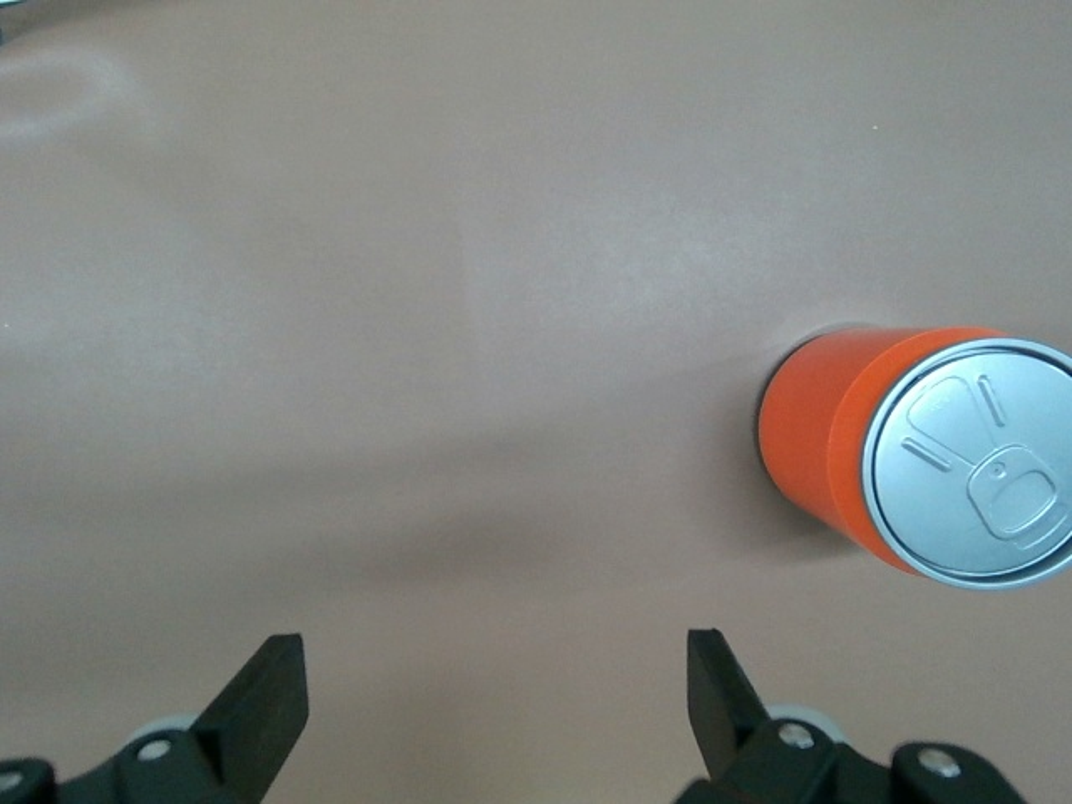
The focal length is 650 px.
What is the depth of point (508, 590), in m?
0.66
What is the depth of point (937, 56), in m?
0.58
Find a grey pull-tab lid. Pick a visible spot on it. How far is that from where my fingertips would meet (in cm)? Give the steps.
Where the fingertips would meet: pixel (497, 640), depth ≈ 16.4 cm
Grey pull-tab lid: pixel (968, 436), depth ≈ 42.2 cm
Ahead = object depth − fingertip depth = 42.2 − 16.4 = 25.8 cm
Right of the fingertips ≈ 29.2 cm
Down from the fingertips ≈ -3.9 cm
Distance = √(ahead² + right² + down²) = √(25.8² + 29.2² + (-3.9)²) = 39.2 cm
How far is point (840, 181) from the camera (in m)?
0.60
